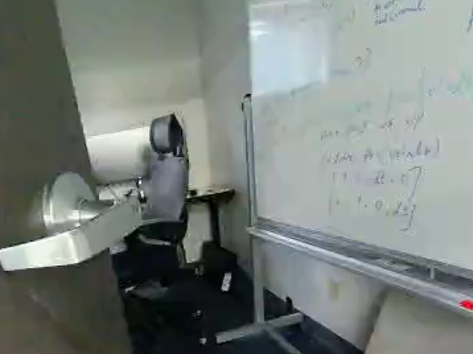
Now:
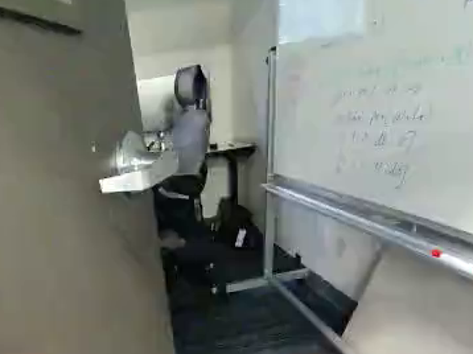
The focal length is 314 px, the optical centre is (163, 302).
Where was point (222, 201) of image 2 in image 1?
[205, 245]
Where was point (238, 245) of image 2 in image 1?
[224, 289]
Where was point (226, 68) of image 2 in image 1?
[200, 117]
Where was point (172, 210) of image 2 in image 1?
[152, 257]
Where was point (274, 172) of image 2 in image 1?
[258, 215]
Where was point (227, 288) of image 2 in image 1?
[217, 338]
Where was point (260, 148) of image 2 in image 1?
[241, 192]
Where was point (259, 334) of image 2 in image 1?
out of view
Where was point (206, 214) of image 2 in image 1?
[190, 259]
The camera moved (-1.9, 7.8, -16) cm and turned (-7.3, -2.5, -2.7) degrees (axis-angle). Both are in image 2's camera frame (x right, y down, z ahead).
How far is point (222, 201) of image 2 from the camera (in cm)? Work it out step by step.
Match in image 1: (205, 245)
Lens distortion: small
Corrected for the turn = (205, 245) rotated by (7.3, 2.5, 2.7) degrees = (224, 204)
Parallax in y = 204 - 201 = 3 px, too small to triangulate
Depth by eye ≈ 294.9 cm
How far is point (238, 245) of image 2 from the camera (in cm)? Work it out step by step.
Match in image 1: (224, 289)
Lens distortion: small
Corrected for the turn = (224, 289) rotated by (7.3, 2.5, 2.7) degrees = (241, 251)
Parallax in y = 251 - 245 = 6 px, too small to triangulate
Depth by eye ≈ 252.5 cm
